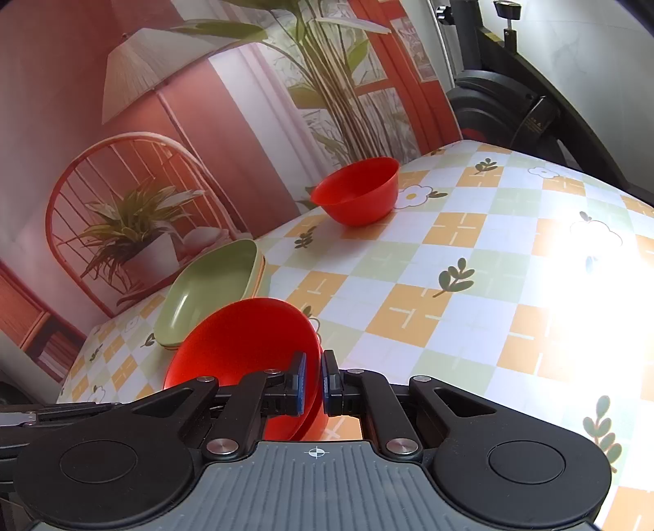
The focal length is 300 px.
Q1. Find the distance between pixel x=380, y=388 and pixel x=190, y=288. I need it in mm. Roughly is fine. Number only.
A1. 364

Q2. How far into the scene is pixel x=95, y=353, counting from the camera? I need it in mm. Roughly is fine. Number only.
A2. 501

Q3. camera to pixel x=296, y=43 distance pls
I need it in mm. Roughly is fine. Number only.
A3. 427

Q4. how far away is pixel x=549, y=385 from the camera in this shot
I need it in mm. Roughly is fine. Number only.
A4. 140

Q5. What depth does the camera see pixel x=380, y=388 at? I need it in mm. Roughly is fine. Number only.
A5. 87

